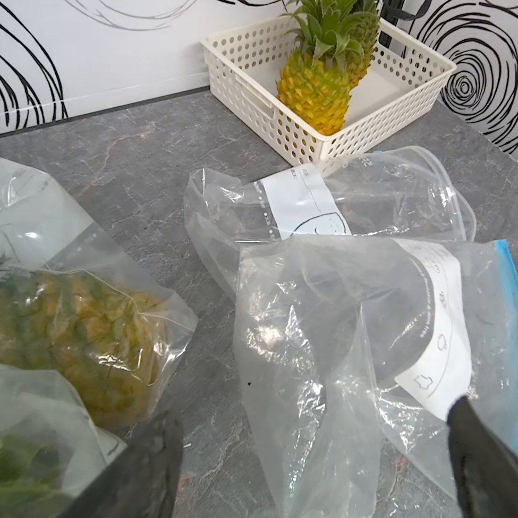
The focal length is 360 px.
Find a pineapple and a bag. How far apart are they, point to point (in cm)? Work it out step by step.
Pineapple: at (313, 86), depth ≈ 43.0 cm
Bag: at (281, 203), depth ≈ 38.2 cm
Difference across the image ≈ 14.0 cm
Depth difference = 43.0 - 38.2 = 4.8 cm
Total distance = √(difference across the image² + depth difference²) = √(14.0² + 4.8²) = 14.8 cm
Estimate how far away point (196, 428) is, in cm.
29.2
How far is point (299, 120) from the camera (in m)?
0.425
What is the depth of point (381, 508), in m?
0.284
